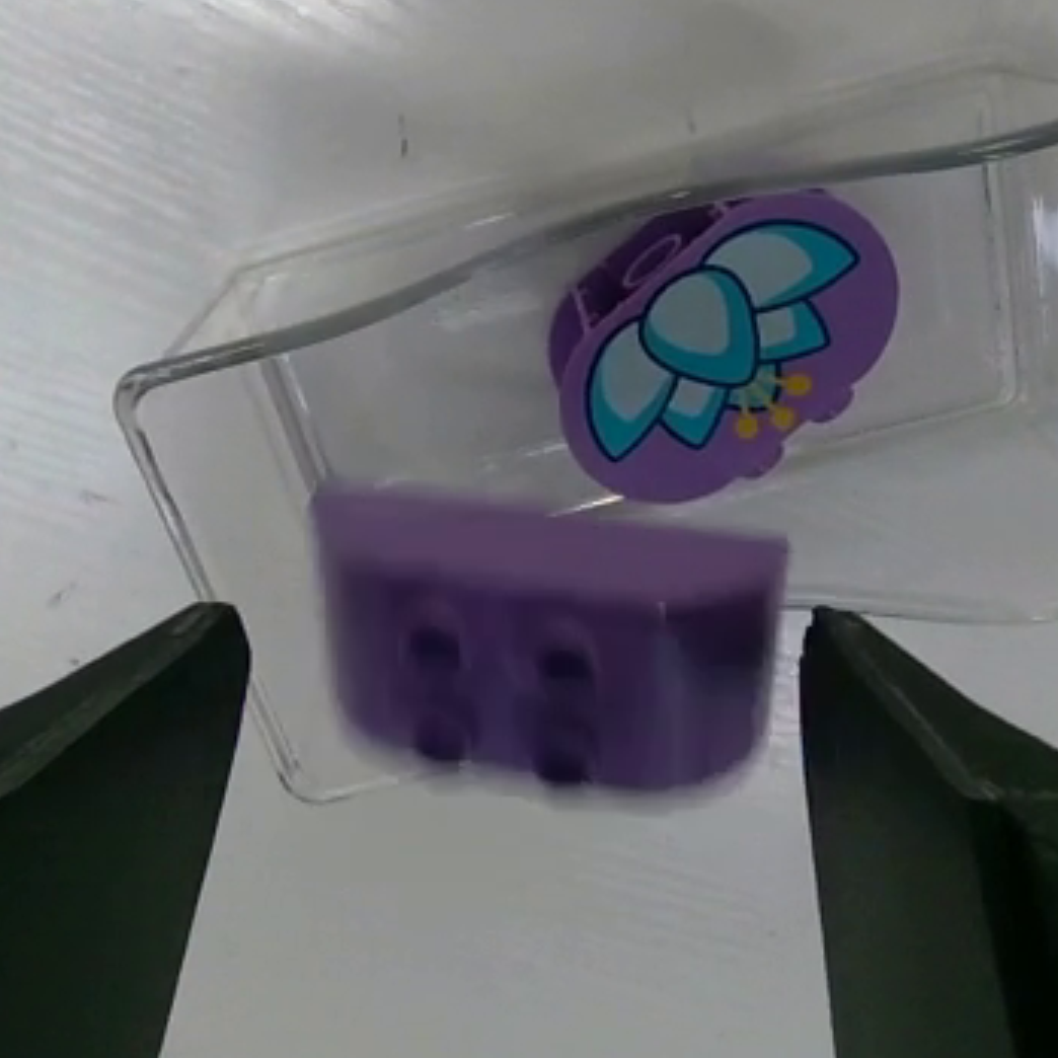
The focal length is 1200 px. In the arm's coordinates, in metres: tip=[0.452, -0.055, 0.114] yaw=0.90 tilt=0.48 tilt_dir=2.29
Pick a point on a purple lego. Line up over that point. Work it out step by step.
Purple lego: at (576, 652)
Where the gripper would land: (495, 636)
Error right in the picture ≈ 0.009 m
Error up in the picture ≈ 0.003 m
Picture right, in the arm's axes = (cos(yaw), sin(yaw)) = (cos(0.90), sin(0.90)) = (0.622, 0.783)
Picture up, in the arm's axes = (-sin(yaw), cos(yaw)) = (-0.783, 0.622)
Move = error right × picture right + error up × picture up = 0.009 × (0.622, 0.783) + 0.003 × (-0.783, 0.622) = (0.003, 0.009) m
New position = tip + move = (0.452, -0.055) + (0.003, 0.009) = (0.455, -0.046) m
Distance to move = √(0.003² + 0.009²) = 0.009 m
Already lined up (within 0.02 m)? 0.009 < 0.02, so yes
